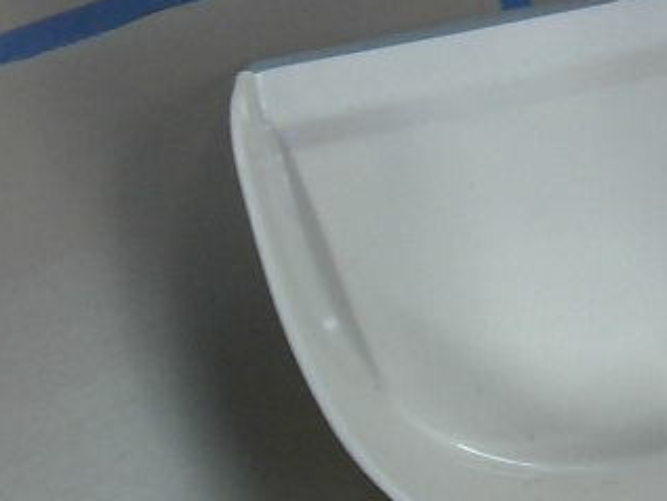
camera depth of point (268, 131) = 0.311 metres
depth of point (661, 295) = 0.324 metres
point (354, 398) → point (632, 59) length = 0.140 metres
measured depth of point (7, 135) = 0.323 metres
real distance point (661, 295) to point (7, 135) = 0.221 metres
